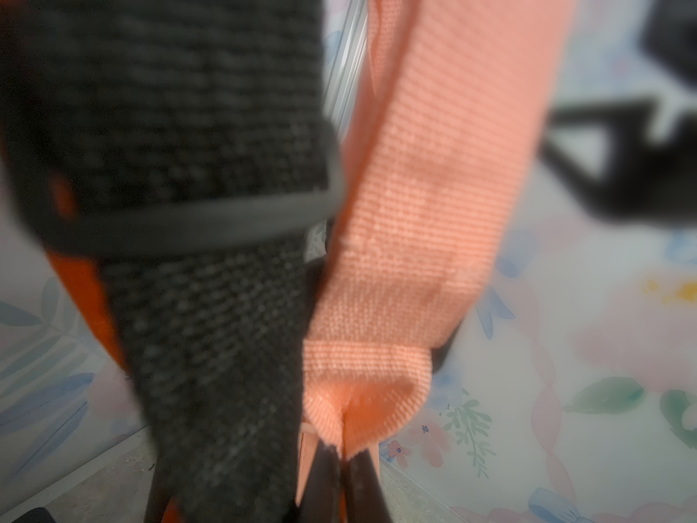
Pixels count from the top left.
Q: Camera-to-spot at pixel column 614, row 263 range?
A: About 37.3 centimetres.
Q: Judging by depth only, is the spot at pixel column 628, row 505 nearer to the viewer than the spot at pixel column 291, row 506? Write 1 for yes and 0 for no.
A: 0
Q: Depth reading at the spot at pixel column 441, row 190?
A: About 6.1 centimetres.
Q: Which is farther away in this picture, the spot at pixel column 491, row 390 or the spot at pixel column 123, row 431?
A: The spot at pixel column 491, row 390.
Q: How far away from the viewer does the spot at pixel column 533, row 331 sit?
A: About 42.1 centimetres.
